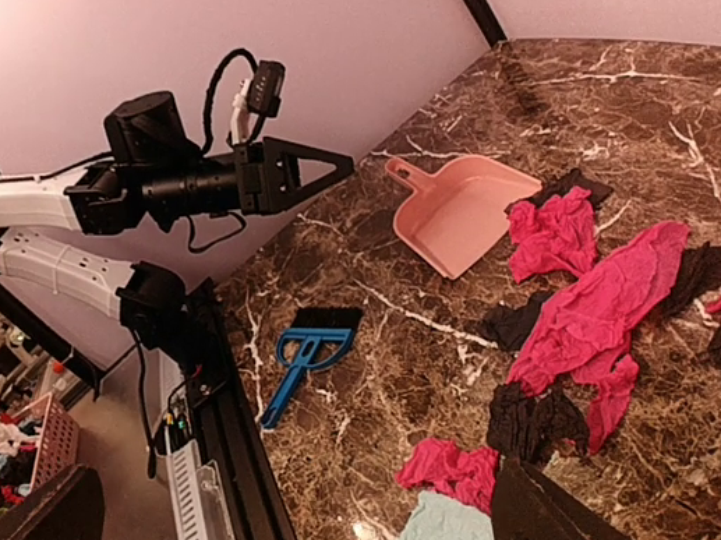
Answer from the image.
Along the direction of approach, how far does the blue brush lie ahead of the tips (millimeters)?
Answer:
380 mm
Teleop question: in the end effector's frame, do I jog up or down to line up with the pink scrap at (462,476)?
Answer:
down
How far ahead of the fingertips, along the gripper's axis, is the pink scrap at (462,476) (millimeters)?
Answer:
137 mm
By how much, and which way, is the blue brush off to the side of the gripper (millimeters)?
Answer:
right: 24 mm
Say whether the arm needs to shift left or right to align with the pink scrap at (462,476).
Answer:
right
